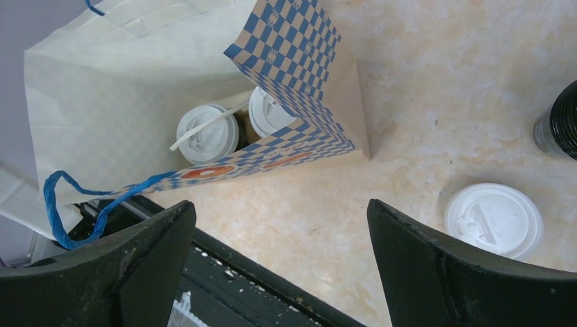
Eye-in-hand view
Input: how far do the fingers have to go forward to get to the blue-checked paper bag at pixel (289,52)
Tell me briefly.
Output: Something like 16.1 cm.
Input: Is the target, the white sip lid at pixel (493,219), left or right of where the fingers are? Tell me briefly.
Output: Hmm, right.
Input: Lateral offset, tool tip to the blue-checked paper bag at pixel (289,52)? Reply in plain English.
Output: 0.5 cm right to line up with the blue-checked paper bag at pixel (289,52).
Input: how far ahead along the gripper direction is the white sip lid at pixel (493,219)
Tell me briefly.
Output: Looks like 8.8 cm.
